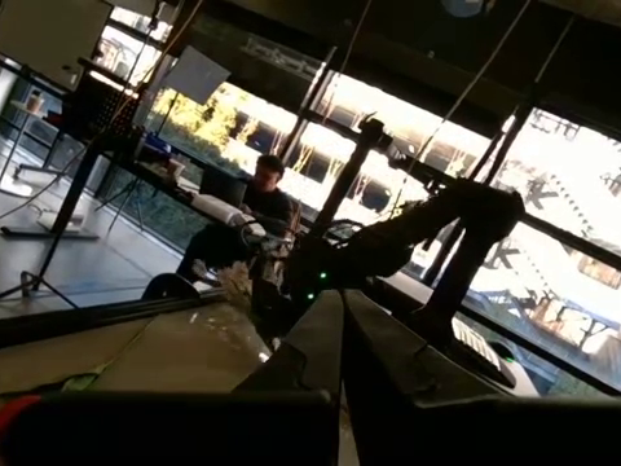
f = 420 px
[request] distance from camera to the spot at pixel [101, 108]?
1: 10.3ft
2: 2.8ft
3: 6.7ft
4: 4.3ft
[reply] 3
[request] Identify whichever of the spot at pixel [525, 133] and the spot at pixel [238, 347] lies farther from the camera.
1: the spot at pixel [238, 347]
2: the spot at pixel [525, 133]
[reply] 2
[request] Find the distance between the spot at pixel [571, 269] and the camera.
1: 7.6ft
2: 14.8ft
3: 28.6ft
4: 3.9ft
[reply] 1
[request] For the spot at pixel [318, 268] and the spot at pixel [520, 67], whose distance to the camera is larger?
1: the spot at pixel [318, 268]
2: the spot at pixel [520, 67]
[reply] 2
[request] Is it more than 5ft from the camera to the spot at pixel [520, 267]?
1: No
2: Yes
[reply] 2
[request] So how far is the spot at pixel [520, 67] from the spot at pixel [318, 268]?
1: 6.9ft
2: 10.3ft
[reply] 1
